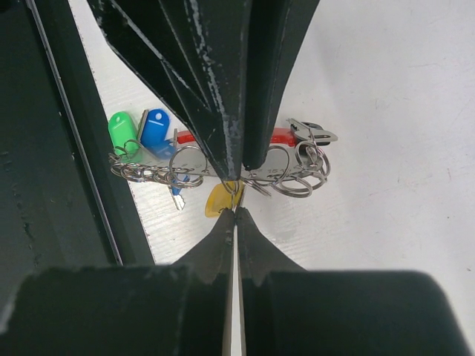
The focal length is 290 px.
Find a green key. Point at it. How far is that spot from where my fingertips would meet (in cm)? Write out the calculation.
Where the fingertips would meet: pixel (235, 216), depth ~ 14.9 cm
Green key: pixel (122, 130), depth ~ 24.3 cm
Forward = object depth - fingertip depth = 24.3 - 14.9 = 9.4 cm
Right of the fingertips ~ -9.6 cm
Down from the fingertips ~ -6.1 cm
Distance = sqrt(forward**2 + right**2 + down**2) = sqrt(9.4**2 + (-9.6)**2 + (-6.1)**2) = 14.8 cm
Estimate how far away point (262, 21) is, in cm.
9.0
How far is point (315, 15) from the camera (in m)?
0.24
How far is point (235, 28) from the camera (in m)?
0.08
